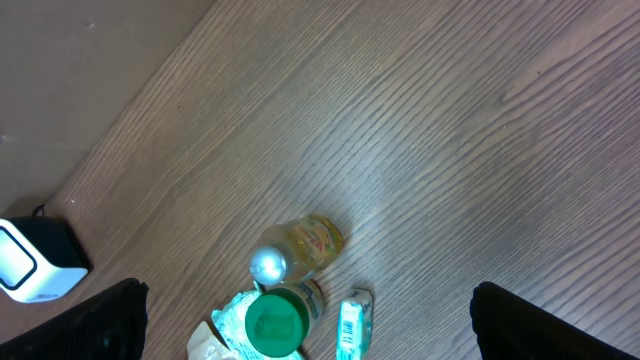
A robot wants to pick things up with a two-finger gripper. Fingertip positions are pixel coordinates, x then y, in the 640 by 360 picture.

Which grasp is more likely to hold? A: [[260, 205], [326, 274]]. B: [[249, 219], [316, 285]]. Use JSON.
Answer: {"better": "B", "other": "slips"}

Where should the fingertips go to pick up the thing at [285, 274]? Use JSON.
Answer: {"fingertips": [[272, 292], [292, 219]]}

